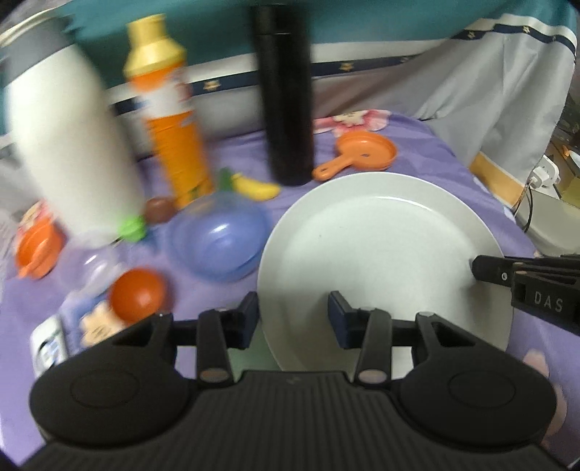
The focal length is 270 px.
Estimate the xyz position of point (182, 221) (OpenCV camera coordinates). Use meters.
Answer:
(-0.118, -0.011, 0.272)

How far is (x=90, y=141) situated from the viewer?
21.9 cm

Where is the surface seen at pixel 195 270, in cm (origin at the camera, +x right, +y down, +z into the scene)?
(-9.9, 4.0, 26.3)

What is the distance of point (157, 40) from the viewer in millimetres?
169

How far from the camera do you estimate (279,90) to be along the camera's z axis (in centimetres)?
25.1

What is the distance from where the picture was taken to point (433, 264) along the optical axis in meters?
0.17

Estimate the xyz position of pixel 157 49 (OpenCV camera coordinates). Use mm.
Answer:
(-117, -158, 172)

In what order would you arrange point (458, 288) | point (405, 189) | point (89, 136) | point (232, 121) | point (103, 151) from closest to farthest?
point (458, 288) → point (405, 189) → point (89, 136) → point (103, 151) → point (232, 121)

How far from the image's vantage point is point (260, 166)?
37.4 cm

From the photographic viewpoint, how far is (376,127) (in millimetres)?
421

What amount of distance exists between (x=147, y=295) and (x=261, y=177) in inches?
8.34

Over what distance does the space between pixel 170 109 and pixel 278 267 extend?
176 mm

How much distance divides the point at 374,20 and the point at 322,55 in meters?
0.09

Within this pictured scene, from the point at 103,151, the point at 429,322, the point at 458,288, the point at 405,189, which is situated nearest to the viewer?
the point at 429,322

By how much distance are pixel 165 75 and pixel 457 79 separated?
1.585ft

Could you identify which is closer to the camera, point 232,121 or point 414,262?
point 414,262

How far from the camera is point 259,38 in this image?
0.21 m

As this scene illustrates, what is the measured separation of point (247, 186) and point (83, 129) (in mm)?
212

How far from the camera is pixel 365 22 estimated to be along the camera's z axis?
0.24m

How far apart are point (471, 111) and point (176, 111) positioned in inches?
19.74

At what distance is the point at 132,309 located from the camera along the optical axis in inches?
8.85

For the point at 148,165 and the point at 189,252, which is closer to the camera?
the point at 189,252
